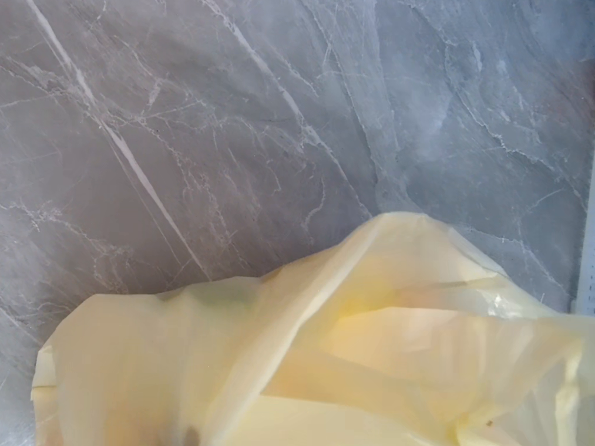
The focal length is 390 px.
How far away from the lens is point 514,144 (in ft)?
1.470

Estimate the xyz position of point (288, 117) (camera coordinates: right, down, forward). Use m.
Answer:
(-0.011, -0.075, 0.312)

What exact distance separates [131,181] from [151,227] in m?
0.032

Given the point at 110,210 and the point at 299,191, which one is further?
the point at 299,191

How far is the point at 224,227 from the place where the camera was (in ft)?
0.913

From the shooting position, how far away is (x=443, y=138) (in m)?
0.399

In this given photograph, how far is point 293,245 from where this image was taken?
310 millimetres

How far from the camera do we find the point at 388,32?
1.215 ft

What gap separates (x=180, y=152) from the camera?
263mm

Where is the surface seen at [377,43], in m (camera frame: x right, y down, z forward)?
(0.059, -0.139, 0.364)

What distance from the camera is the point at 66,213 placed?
0.219m

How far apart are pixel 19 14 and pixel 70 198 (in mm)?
111

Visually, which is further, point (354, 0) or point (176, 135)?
point (354, 0)

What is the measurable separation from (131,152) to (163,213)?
43mm

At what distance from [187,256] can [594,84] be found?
47.1 centimetres

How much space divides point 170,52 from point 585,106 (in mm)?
439

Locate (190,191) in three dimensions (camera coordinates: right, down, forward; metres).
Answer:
(-0.075, -0.020, 0.265)

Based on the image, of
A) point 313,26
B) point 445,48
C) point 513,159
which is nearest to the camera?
point 313,26

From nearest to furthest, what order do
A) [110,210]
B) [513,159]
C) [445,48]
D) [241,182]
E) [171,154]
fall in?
[110,210] < [171,154] < [241,182] < [445,48] < [513,159]

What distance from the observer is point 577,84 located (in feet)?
1.650

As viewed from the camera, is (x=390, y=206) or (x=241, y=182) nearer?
(x=241, y=182)

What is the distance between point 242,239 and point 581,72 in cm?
41.3

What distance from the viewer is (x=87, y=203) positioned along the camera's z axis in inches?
8.90
